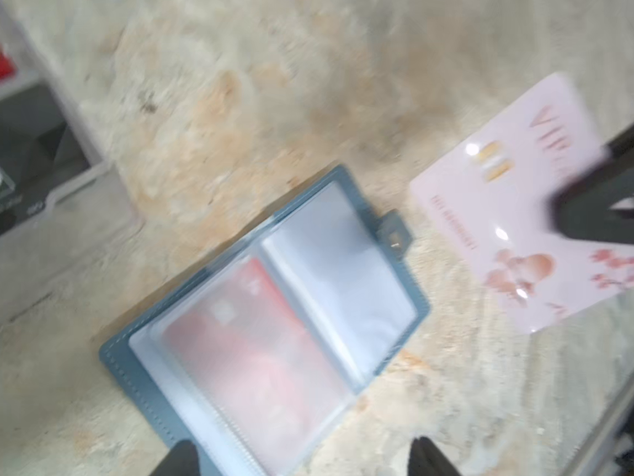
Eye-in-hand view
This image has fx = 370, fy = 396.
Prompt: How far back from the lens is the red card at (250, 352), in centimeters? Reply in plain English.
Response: Measured from the camera, the red card at (250, 352) is 17.8 centimeters away.

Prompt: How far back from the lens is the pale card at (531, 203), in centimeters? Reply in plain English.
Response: Measured from the camera, the pale card at (531, 203) is 12.8 centimeters away.

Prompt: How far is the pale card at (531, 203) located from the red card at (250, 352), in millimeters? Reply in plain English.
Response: The Euclidean distance from the pale card at (531, 203) to the red card at (250, 352) measures 131 millimeters.

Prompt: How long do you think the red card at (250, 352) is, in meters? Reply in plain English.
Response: The length of the red card at (250, 352) is about 0.088 meters.

